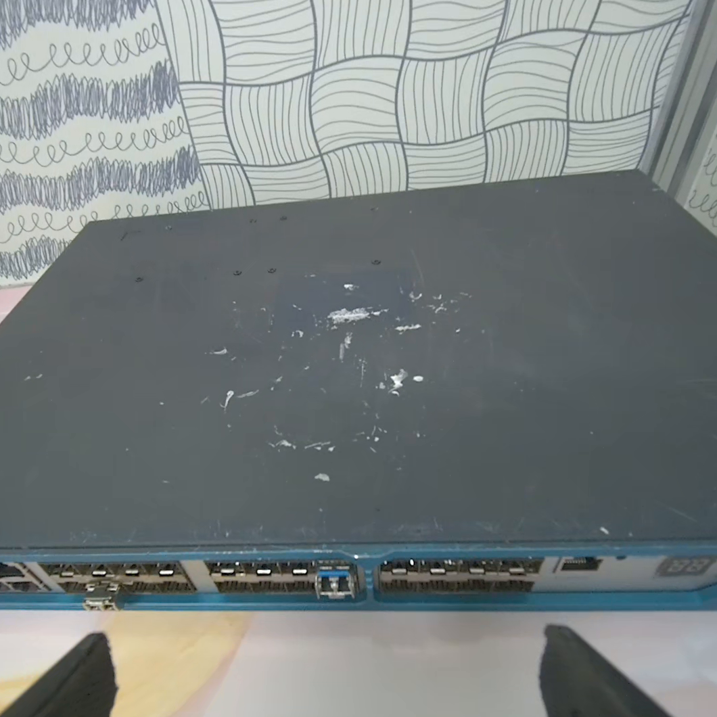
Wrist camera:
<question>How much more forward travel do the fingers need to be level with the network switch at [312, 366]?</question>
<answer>6.0in forward.</answer>
